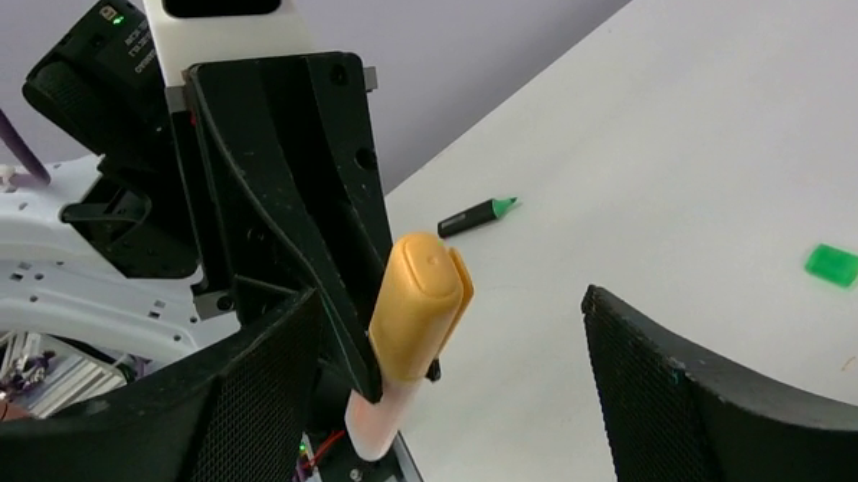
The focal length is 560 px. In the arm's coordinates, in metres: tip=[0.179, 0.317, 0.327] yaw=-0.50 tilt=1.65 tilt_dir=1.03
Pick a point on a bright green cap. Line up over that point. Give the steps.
Bright green cap: at (840, 266)
Spot straight below the gripper: (450, 303)
Offset right in the picture ≈ 0.171 m
Offset up in the picture ≈ 0.180 m
Picture right, in the arm's axes = (cos(yaw), sin(yaw)) = (cos(-0.50), sin(-0.50)) = (0.878, -0.479)
Picture up, in the arm's axes = (-sin(yaw), cos(yaw)) = (0.479, 0.878)
Move = offset right × picture right + offset up × picture up = 0.171 × (0.878, -0.479) + 0.180 × (0.479, 0.878) = (0.236, 0.076) m
Goal = tip + move = (0.179, 0.317) + (0.236, 0.076) = (0.415, 0.393) m
Length of the move = √(0.236² + 0.076²) = 0.248 m
Lined up before the move (within 0.02 m)? 0.248 ≥ 0.02, so no
